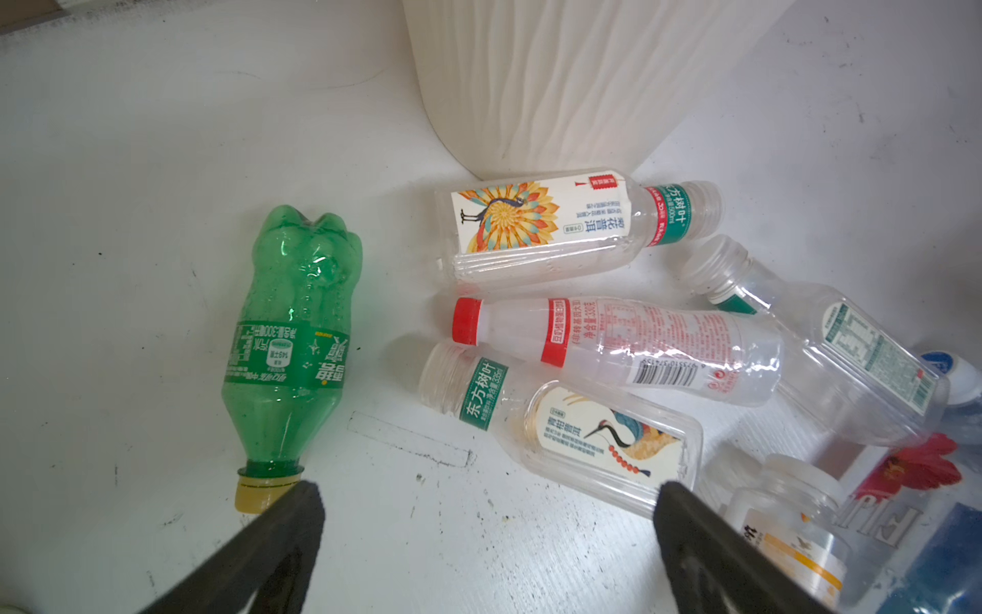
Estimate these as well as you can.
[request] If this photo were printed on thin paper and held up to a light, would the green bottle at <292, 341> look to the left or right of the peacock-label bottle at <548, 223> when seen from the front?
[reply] Left
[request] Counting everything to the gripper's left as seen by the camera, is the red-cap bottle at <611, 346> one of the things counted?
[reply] No
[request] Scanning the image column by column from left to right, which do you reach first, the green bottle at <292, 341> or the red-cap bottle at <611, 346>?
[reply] The green bottle
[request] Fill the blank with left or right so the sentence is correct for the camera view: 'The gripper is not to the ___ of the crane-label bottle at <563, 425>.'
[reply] Right
